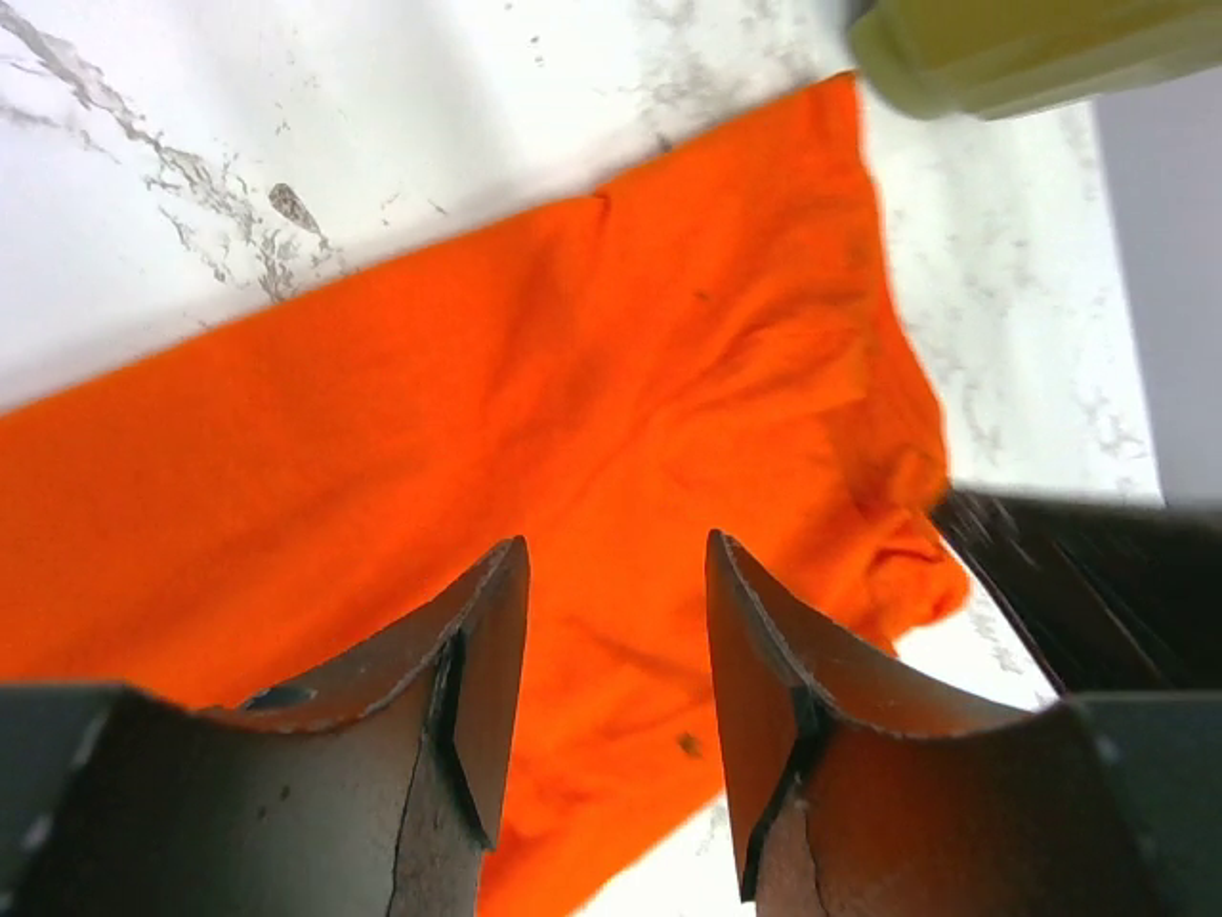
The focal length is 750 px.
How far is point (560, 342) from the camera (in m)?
0.235
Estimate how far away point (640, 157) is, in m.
0.256
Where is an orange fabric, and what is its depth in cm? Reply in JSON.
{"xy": [659, 358], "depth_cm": 24.9}
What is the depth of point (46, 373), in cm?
17.7
